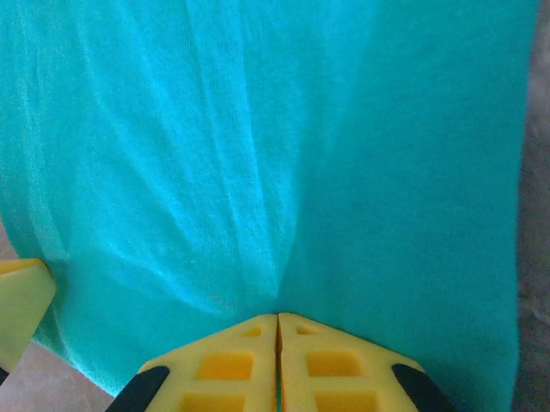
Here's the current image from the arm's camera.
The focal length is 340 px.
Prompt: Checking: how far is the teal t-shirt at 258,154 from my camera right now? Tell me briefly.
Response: 0.090 meters or so.

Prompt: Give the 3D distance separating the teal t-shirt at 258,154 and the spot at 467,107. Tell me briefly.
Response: 0.050 meters or so.

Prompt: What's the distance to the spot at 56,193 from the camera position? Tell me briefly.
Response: Close to 0.152 meters.

